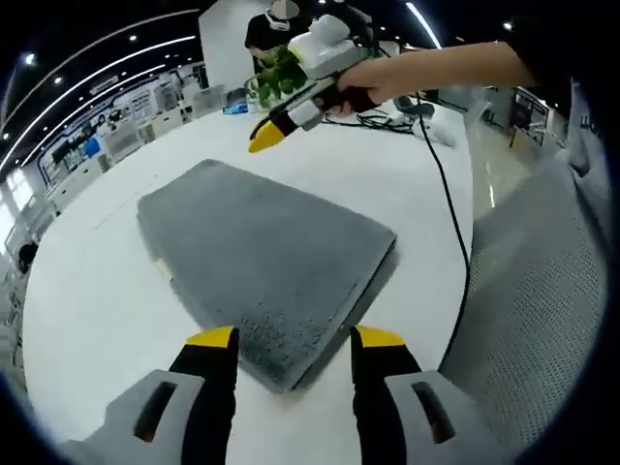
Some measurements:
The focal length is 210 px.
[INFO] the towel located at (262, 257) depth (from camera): 18.2 centimeters.
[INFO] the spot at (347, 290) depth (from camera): 15.5 centimeters.
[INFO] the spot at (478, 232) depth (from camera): 21.4 centimeters.
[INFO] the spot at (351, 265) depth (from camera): 17.0 centimeters.
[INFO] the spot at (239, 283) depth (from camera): 16.4 centimeters.
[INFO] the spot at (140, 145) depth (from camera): 170.4 centimeters.
